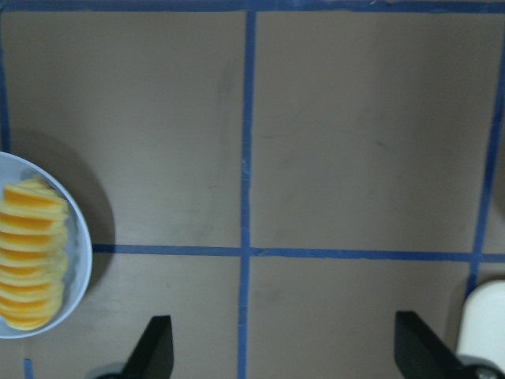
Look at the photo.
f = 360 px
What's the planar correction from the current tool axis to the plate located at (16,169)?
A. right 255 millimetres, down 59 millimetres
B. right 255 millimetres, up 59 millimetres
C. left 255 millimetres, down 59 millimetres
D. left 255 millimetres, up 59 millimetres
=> D
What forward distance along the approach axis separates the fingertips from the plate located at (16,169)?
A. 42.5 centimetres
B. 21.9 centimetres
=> B
